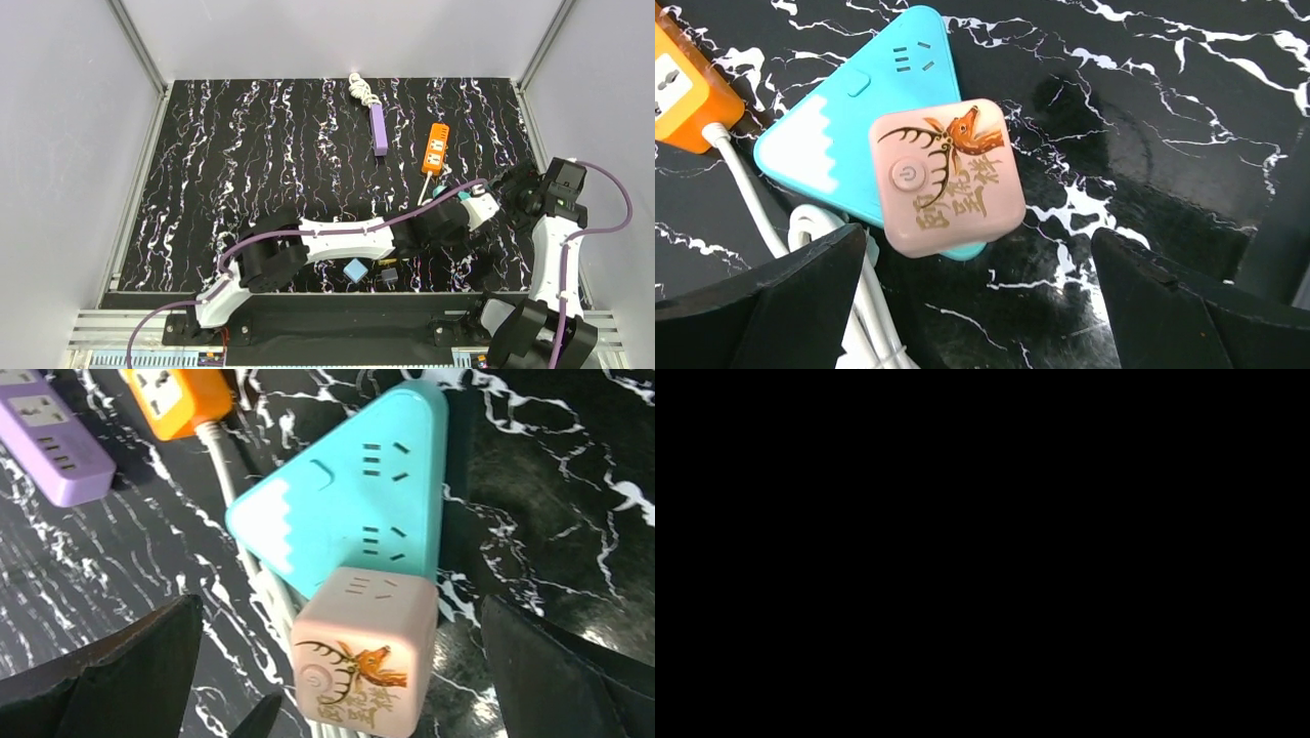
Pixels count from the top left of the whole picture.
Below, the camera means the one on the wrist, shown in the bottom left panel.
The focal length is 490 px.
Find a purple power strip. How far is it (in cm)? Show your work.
Position in the image: (30, 421)
Edges: (6, 445), (62, 399)
Size in pixels = sqrt((62 - 6)^2 + (445 - 399)^2) = 72 px
Real size ≈ 5.9 cm
Depth = focal length * real size / size in pixels = 490 * 5.9 / 72 = 40.2 cm
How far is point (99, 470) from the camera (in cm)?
39.7
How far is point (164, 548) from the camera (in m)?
0.41
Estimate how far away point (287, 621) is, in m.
0.30
